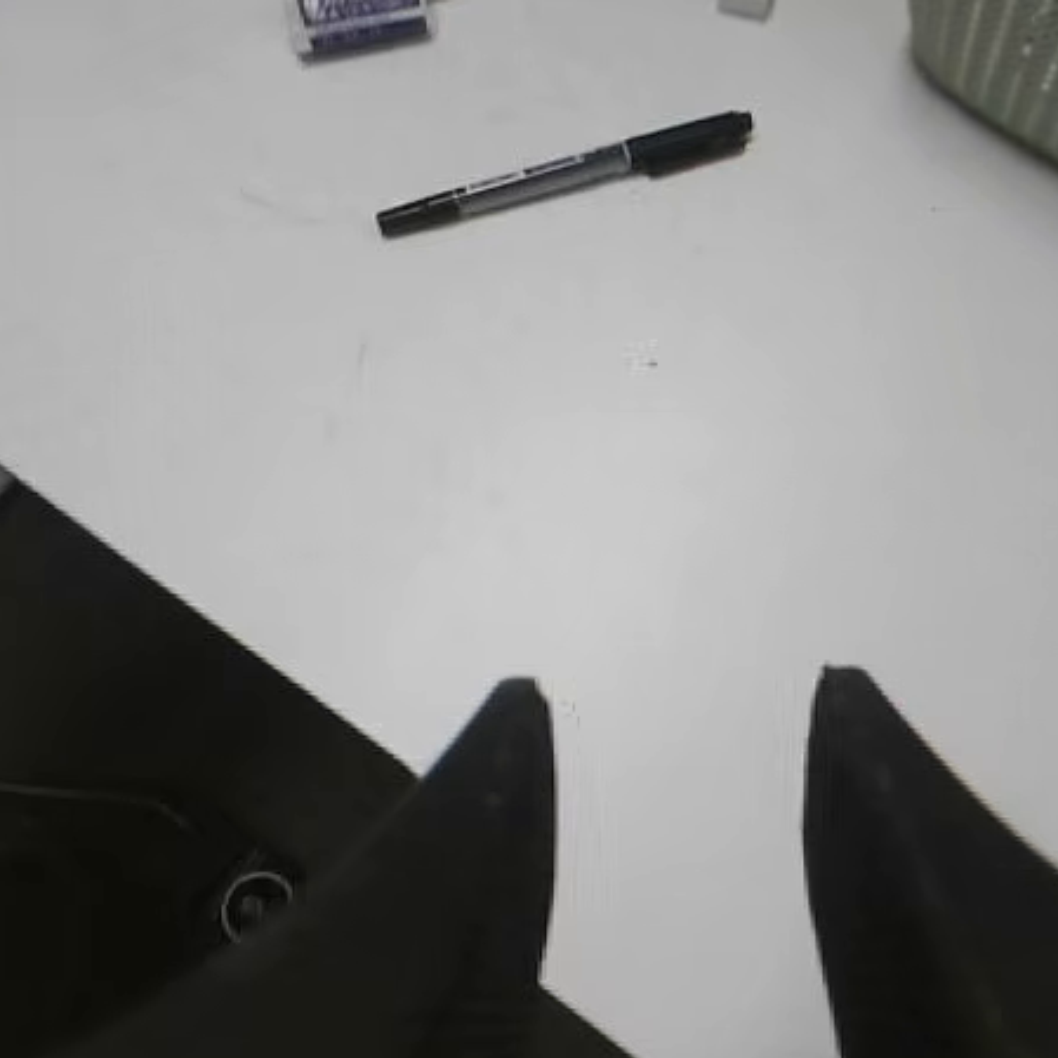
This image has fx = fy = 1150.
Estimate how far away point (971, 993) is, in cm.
6.7
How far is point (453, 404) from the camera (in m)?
0.37
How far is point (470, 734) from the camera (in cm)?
10.3
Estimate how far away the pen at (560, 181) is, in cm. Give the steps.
Physical size ≈ 13.5 cm
Endpoints: (381, 231), (753, 128)
Size in the image = √((753 - 381)² + (231 - 128)²) = 386 px
Distance from the camera = focal length × physical size / size in the image = 1150 × 13.5 / 386 = 40.2 cm
